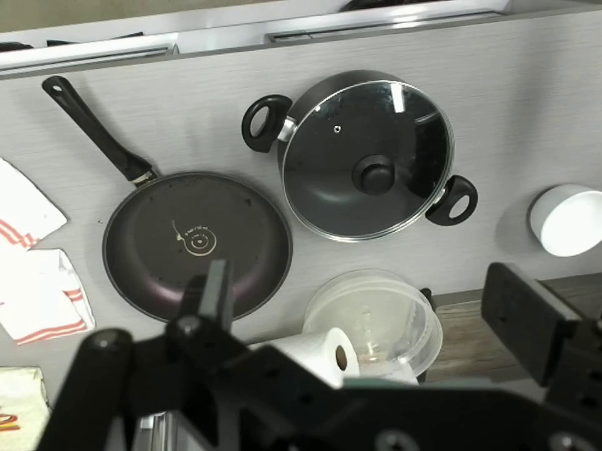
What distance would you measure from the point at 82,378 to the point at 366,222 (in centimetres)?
65.5

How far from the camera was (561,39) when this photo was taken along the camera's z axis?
72.4 centimetres

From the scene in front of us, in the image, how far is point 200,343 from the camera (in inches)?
4.25

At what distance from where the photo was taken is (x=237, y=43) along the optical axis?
30.55 inches

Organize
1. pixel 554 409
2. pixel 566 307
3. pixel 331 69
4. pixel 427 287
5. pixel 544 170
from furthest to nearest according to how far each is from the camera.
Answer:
1. pixel 427 287
2. pixel 544 170
3. pixel 331 69
4. pixel 566 307
5. pixel 554 409

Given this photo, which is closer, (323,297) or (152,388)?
(152,388)

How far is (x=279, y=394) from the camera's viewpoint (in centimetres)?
8.7

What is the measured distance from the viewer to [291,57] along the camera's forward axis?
2.171ft

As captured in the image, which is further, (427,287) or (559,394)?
(427,287)

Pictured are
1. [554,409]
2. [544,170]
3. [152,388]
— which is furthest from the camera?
[544,170]

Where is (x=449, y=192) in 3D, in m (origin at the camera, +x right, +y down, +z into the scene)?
(0.224, -0.050, 0.713)

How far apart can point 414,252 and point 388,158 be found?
296 millimetres

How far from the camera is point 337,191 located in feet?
2.28

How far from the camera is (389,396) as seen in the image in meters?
0.10

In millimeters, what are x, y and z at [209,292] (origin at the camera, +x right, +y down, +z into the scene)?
(-27, 20, 133)

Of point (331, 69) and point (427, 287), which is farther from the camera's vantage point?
point (427, 287)

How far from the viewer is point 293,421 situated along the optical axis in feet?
0.26

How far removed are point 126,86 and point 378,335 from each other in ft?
2.13

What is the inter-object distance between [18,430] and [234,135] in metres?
0.84

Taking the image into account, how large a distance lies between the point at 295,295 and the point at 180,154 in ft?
1.16

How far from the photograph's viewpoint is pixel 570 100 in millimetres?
776

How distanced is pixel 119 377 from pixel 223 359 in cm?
2.2

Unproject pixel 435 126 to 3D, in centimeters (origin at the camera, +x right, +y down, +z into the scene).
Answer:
(18.3, -13.5, 64.5)
